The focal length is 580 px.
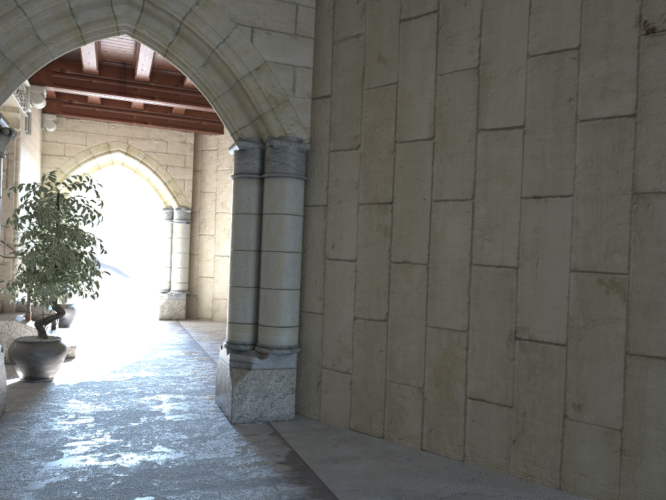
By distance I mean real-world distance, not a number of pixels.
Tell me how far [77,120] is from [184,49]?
5755 mm

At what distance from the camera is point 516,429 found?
9.18 feet

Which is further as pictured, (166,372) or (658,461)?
(166,372)

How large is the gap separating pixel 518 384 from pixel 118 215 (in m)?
9.13

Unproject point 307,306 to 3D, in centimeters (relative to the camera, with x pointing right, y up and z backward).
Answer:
(-17, -19, -371)

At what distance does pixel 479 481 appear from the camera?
8.94 feet

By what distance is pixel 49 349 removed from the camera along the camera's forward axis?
4.33 meters

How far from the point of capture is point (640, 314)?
8.03 ft

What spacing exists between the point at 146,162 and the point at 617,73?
7518mm

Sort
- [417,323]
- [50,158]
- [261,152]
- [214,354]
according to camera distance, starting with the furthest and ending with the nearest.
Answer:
[50,158], [214,354], [261,152], [417,323]

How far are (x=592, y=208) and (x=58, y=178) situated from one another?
25.6 ft

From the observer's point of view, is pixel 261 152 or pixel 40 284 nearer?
pixel 261 152

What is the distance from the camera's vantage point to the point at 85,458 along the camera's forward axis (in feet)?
9.22

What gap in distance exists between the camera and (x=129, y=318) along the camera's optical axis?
29.7 feet

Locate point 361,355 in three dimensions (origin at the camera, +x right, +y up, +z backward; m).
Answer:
(0.17, -0.46, -3.42)

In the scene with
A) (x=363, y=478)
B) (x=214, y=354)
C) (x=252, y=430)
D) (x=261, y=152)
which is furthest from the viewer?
(x=214, y=354)

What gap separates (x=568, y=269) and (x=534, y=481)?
1015mm

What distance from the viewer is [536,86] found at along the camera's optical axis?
2.75 m

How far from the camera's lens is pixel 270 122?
352 centimetres

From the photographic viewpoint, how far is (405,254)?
3.22 m

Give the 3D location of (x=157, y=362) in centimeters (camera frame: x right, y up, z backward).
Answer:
(-164, -80, -537)

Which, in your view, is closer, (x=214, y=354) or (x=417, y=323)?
(x=417, y=323)

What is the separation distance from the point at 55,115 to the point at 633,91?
7871mm
